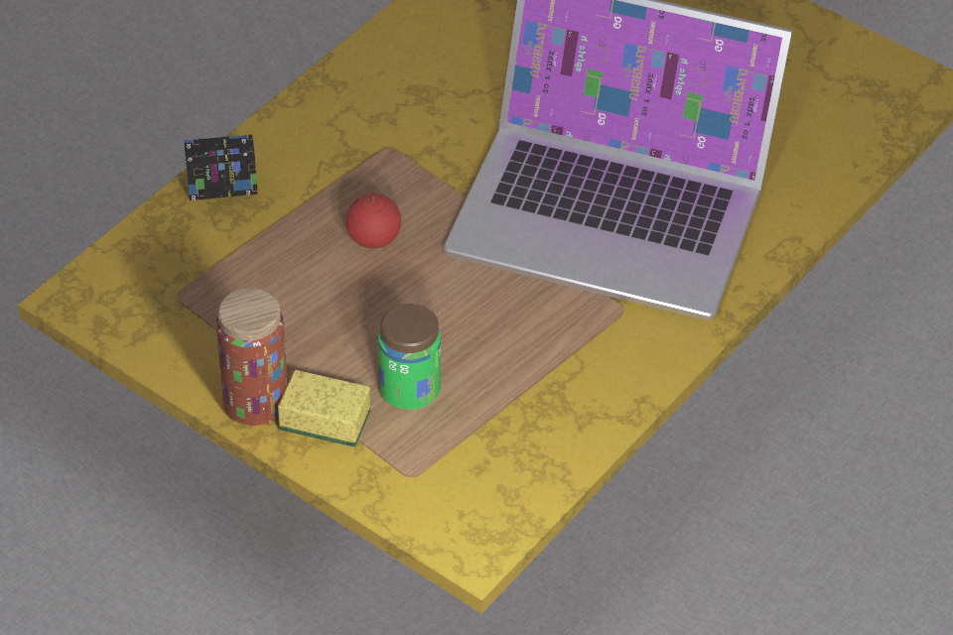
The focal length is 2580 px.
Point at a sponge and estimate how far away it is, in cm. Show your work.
Pixel: (324, 408)
Opposite edges: (281, 398), (367, 417)
Size in the image = √((367 − 281)² + (417 − 398)²) = 88 px
True size ≈ 9.5 cm
Distance from the camera = focal length × true size ÷ size in the image = 2580 × 9.5 ÷ 88 = 278.5 cm
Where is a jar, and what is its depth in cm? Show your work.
Pixel: (251, 355)
Opposite edges: (219, 358), (285, 354)
Size in the image = √((285 − 219)² + (358 − 354)²) = 66 px
True size ≈ 6.9 cm
Distance from the camera = focal length × true size ÷ size in the image = 2580 × 6.9 ÷ 66 = 269.7 cm
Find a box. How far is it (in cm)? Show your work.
Pixel: (220, 167)
Opposite edges: (186, 170), (254, 164)
Size in the image = √((254 − 186)² + (170 − 164)²) = 68 px
True size ≈ 7.9 cm
Distance from the camera = focal length × true size ÷ size in the image = 2580 × 7.9 ÷ 68 = 299.7 cm
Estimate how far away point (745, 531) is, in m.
3.698
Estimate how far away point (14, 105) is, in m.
4.281
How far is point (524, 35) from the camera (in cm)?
303.7
